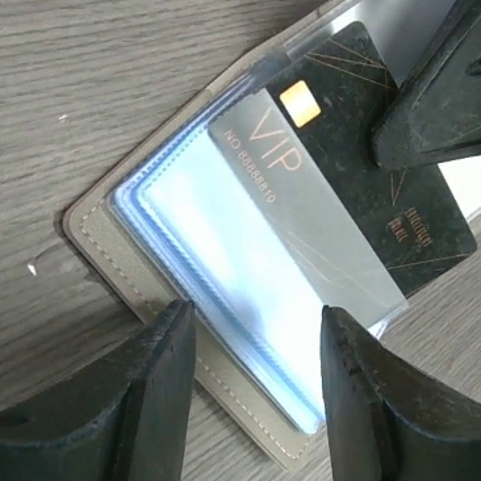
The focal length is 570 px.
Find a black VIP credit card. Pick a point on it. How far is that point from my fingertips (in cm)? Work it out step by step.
Where the fingertips would meet: pixel (255, 319), depth ≈ 14.9 cm
Black VIP credit card: pixel (333, 92), depth ≈ 16.4 cm
Forward = object depth - fingertip depth = 16.4 - 14.9 = 1.5 cm
Right of the fingertips ≈ 2.2 cm
Down from the fingertips ≈ -6.4 cm
Distance = √(forward² + right² + down²) = √(1.5² + 2.2² + (-6.4)²) = 6.9 cm
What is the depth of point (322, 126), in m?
0.16
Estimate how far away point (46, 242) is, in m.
0.13
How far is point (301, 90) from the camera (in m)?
0.16
